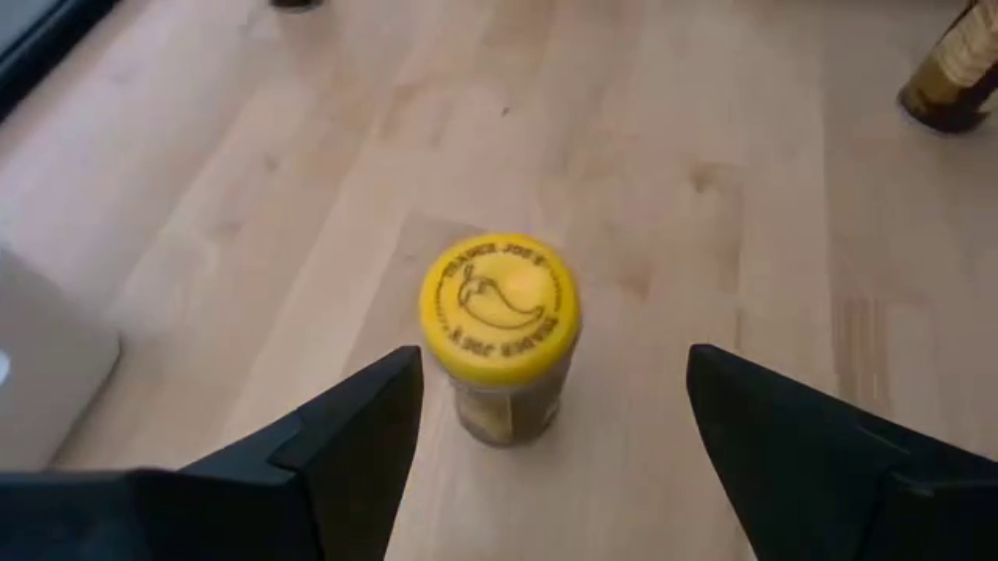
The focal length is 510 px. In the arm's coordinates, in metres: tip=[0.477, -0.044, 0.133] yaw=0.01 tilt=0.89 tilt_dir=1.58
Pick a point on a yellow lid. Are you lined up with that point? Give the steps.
Yellow lid: at (501, 317)
Where the gripper would land, going straight down: (524, 483)
Gap right in the image ≈ -0.011 m
Gap up in the image ≈ 0.026 m
Image right, in the arm's axes = (cos(yaw), sin(yaw)) = (cos(0.01), sin(0.01)) = (1.000, 0.010)
Image up, in the arm's axes = (-sin(yaw), cos(yaw)) = (-0.010, 1.000)
Move = gap right × image right + gap up × image up = -0.011 × (1.000, 0.010) + 0.026 × (-0.010, 1.000) = (-0.011, 0.026) m
Target = tip + move = (0.477, -0.044) + (-0.011, 0.026) = (0.466, -0.018) m
Distance to move = √((-0.011)² + 0.026²) = 0.028 m
Lined up (within 0.02 m)? 0.028 ≥ 0.02, so no
